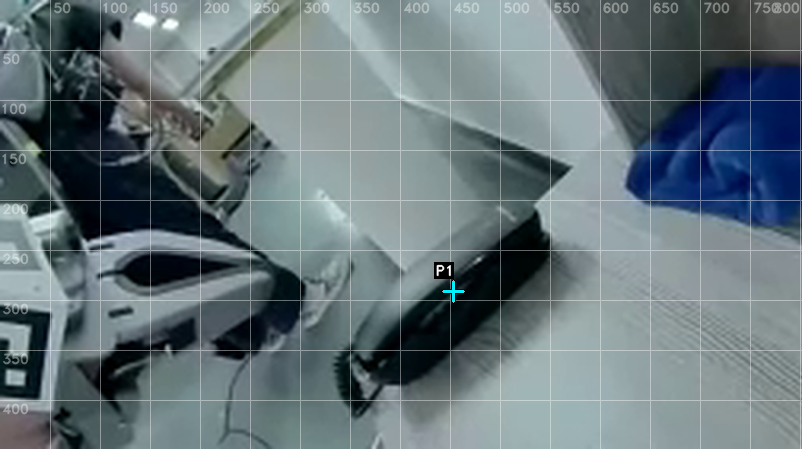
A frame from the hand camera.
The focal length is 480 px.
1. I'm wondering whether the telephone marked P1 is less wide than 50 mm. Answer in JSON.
{"value": false}
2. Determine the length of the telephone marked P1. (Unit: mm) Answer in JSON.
{"value_mm": 189}
